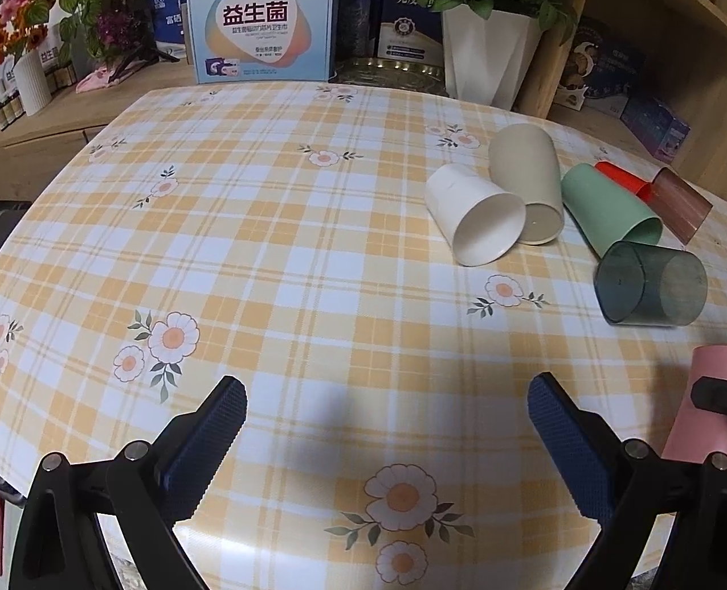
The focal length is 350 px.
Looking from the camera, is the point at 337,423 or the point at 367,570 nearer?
the point at 367,570

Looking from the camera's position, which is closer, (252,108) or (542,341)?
(542,341)

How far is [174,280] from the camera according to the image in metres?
0.237

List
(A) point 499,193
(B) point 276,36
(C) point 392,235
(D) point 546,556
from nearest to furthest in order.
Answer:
(D) point 546,556, (A) point 499,193, (C) point 392,235, (B) point 276,36

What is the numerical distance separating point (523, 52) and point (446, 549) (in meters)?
0.582

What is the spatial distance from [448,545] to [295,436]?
104mm

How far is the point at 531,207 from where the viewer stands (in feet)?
0.811

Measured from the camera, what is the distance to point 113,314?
0.215m

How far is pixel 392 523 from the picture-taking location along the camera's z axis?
0.156m

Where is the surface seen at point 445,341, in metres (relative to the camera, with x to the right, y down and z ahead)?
(0.053, 0.030, 0.223)

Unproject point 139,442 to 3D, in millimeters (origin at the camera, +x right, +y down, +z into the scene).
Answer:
(-57, 38, 69)

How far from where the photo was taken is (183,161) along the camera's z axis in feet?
1.075

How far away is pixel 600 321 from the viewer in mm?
238

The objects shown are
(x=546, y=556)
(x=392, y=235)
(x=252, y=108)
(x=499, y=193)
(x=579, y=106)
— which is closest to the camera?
(x=546, y=556)

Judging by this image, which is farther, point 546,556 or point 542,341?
point 542,341

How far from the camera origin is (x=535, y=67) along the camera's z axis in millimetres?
419

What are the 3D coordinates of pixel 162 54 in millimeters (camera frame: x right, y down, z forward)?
(-545, -617, 644)

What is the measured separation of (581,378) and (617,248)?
108 mm

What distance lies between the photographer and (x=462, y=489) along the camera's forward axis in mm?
168

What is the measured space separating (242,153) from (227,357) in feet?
0.766

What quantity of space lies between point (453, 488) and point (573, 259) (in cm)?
22.6

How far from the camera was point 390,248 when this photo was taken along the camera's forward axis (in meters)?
0.268

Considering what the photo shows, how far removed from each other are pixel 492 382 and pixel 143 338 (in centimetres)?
23.4
